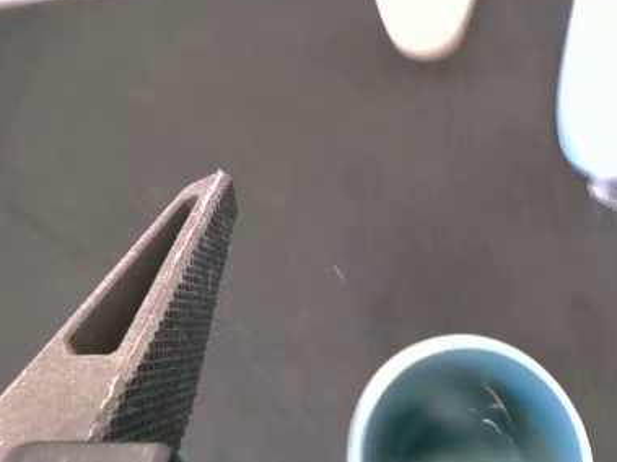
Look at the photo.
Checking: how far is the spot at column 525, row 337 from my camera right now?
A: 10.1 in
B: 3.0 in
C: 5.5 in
A: 10.1 in
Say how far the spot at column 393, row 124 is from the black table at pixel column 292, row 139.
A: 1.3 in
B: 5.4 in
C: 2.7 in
C: 2.7 in
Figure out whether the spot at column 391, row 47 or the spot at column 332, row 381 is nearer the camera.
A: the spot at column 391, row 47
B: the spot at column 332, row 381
B: the spot at column 332, row 381
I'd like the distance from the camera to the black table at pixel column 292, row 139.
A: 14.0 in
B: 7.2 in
A: 14.0 in
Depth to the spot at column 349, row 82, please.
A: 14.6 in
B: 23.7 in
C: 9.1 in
A: 14.6 in
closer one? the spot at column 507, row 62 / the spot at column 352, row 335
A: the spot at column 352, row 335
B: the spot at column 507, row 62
A: the spot at column 352, row 335
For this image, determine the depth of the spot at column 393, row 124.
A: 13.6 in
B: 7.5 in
A: 13.6 in
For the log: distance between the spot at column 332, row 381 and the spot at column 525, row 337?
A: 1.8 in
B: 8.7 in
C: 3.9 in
C: 3.9 in
